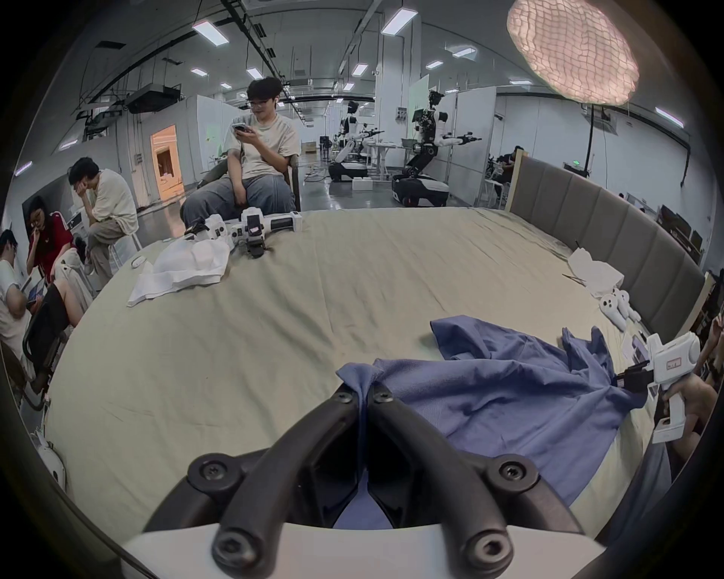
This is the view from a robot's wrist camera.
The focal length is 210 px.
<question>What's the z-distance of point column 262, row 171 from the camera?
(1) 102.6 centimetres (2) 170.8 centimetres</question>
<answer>1</answer>
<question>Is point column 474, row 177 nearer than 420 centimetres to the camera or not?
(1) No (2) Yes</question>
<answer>2</answer>
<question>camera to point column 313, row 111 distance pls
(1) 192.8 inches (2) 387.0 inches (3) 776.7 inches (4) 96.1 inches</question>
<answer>1</answer>
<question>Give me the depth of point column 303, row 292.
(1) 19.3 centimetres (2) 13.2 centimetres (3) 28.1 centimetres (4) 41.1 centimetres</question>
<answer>4</answer>
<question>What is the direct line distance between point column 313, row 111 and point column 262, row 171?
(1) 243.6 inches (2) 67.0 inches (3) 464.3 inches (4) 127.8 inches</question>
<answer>1</answer>
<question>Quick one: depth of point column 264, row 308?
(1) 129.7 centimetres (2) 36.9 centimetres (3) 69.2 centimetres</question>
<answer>2</answer>
